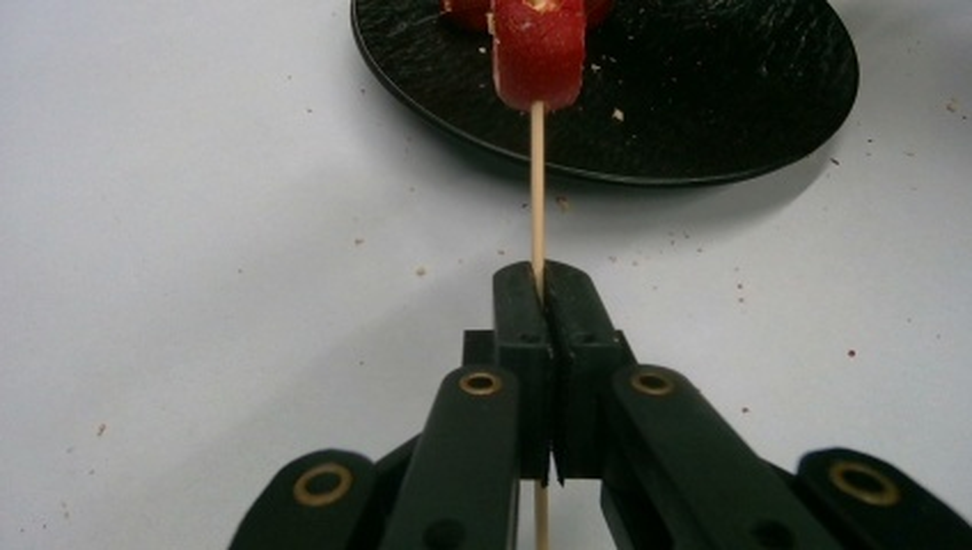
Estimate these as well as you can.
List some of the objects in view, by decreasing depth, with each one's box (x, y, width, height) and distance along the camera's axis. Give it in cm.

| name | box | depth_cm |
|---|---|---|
| black plate | [353, 0, 507, 186] | 20.0 |
| red food piece | [493, 0, 94, 110] | 11.4 |

